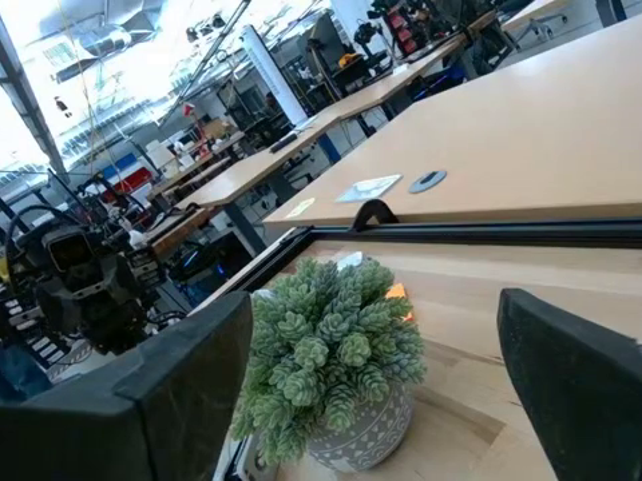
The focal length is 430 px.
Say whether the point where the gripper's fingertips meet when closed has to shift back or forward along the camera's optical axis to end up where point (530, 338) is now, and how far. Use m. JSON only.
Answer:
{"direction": "back", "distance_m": 0.018}

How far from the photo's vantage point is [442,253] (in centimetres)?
50.2

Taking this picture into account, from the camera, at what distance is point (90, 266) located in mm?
569

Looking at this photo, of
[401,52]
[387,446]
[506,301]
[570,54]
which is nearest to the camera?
[506,301]

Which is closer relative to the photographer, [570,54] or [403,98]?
[570,54]

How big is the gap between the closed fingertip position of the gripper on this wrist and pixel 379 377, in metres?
0.18

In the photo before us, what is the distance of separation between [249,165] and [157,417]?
270.2 centimetres

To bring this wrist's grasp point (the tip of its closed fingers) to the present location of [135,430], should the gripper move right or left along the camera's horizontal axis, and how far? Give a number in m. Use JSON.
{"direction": "left", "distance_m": 0.040}

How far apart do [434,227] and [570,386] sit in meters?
0.47

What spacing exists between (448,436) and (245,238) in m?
3.10

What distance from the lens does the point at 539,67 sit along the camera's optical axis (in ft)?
3.12

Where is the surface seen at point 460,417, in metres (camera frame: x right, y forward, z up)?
(0.098, 0.298, -0.124)

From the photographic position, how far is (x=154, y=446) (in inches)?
2.45

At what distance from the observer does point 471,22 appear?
10.411ft

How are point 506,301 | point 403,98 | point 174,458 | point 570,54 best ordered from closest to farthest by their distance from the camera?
point 174,458
point 506,301
point 570,54
point 403,98

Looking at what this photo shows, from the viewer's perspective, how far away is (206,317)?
0.291 feet

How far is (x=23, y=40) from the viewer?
4.11 m

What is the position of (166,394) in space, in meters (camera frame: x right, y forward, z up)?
(-0.023, 0.066, -0.023)

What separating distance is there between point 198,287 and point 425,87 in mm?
2127

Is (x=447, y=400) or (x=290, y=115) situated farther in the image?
(x=290, y=115)

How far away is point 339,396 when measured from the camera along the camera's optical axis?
268 millimetres

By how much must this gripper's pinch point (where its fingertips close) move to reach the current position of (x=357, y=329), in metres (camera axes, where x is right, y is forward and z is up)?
(0.009, 0.176, -0.040)

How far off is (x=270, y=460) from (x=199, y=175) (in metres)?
3.67

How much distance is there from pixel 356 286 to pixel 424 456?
124mm

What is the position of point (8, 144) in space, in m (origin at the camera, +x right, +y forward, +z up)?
(-2.908, 4.152, 0.892)

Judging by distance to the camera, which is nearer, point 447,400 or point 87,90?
point 447,400

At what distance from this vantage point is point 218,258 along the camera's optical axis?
2.67 m
